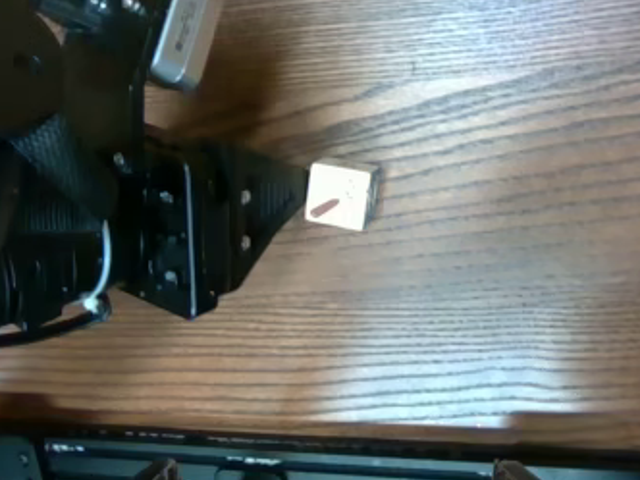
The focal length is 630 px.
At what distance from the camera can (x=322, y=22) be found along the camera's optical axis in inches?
12.83

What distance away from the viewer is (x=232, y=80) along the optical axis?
0.35 metres

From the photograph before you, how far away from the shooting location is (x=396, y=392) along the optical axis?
0.36m

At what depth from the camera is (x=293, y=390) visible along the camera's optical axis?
1.252 ft

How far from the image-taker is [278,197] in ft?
0.98

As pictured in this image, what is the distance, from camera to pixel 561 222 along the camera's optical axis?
316 millimetres

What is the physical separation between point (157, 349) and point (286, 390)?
0.09 m

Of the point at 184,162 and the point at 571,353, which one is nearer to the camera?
the point at 184,162

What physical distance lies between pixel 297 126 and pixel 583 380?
0.679ft

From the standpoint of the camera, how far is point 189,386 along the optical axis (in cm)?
40.2

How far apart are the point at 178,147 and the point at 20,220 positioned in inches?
2.55

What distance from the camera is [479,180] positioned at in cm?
32.3

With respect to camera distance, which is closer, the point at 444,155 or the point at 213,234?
the point at 213,234

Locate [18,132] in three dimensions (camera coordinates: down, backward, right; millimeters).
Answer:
(-25, -148, -70)

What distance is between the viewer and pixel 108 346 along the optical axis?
0.41m

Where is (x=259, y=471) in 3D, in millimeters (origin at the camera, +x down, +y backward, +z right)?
(141, -376, -37)

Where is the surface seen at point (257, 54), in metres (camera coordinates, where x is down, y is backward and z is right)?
(-0.099, -0.339, -0.033)

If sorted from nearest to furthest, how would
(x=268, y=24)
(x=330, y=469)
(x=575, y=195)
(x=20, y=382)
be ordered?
1. (x=575, y=195)
2. (x=268, y=24)
3. (x=330, y=469)
4. (x=20, y=382)

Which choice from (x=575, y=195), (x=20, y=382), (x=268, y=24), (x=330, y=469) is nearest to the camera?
(x=575, y=195)

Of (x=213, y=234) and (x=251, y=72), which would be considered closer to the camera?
(x=213, y=234)

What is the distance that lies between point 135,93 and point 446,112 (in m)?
0.16

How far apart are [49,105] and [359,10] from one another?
204mm

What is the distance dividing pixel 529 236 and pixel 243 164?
15.6 centimetres
